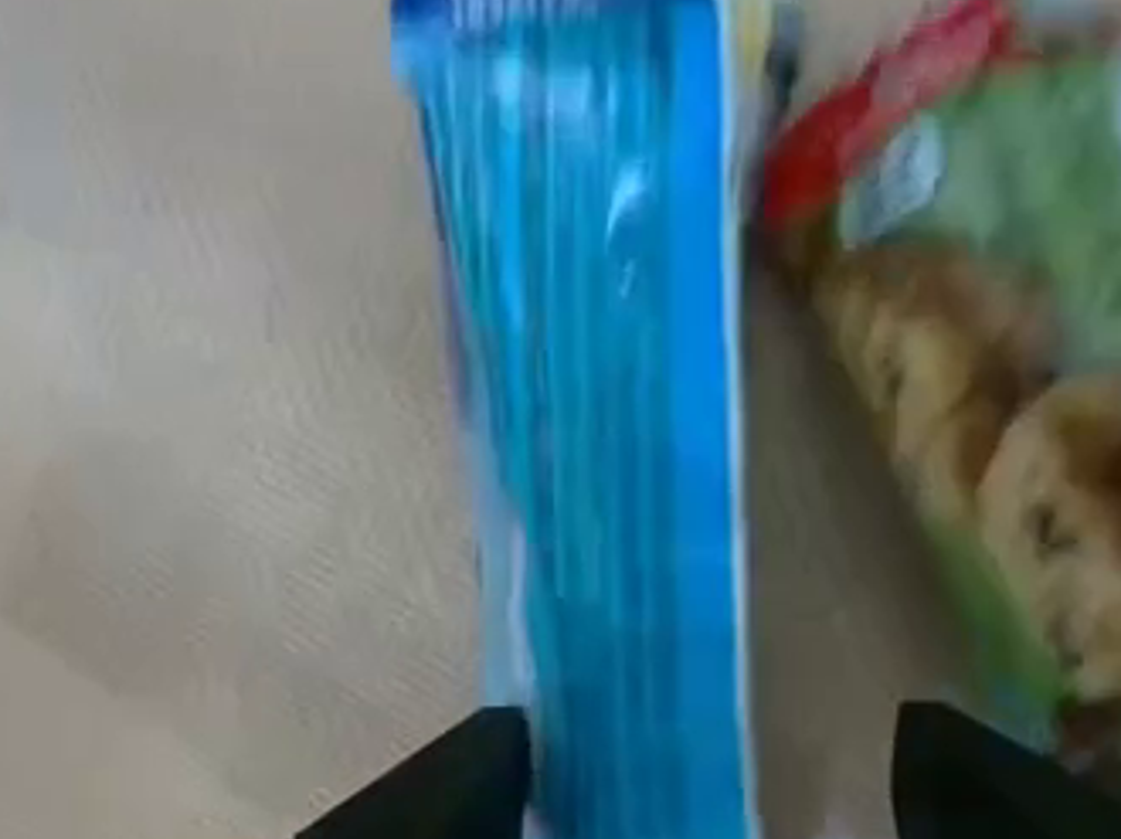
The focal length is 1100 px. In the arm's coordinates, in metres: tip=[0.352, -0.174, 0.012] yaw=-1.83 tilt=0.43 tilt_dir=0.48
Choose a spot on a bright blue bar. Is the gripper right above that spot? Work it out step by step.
Bright blue bar: pixel (602, 524)
Going straight down, the gripper lands at: (718, 761)
Offset right in the picture ≈ -0.008 m
Offset up in the picture ≈ 0.024 m
Picture right, in the arm's axes = (cos(yaw), sin(yaw)) = (cos(-1.83), sin(-1.83)) = (-0.256, -0.967)
Picture up, in the arm's axes = (-sin(yaw), cos(yaw)) = (0.967, -0.256)
Move = offset right × picture right + offset up × picture up = -0.008 × (-0.256, -0.967) + 0.024 × (0.967, -0.256) = (0.025, 0.002) m
Goal = tip + move = (0.352, -0.174) + (0.025, 0.002) = (0.377, -0.172) m
Length of the move = √(0.025² + 0.002²) = 0.025 m
Lined up (within 0.02 m)? 0.025 ≥ 0.02, so no
